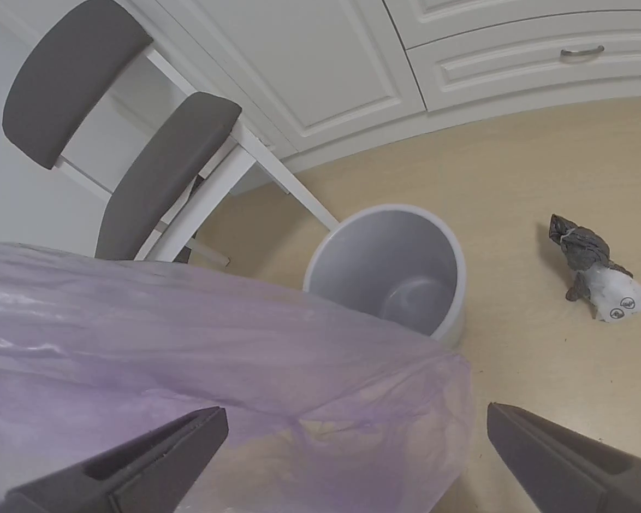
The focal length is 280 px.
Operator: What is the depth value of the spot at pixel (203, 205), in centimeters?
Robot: 43.6
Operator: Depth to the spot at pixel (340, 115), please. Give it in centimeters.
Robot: 72.5
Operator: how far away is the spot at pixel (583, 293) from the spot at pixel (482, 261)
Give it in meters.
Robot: 0.202
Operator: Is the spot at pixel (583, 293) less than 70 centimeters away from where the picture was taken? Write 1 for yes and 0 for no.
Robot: 1
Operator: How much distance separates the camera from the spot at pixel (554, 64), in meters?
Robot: 0.440
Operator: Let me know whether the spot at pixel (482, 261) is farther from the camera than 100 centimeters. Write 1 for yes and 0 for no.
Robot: 0
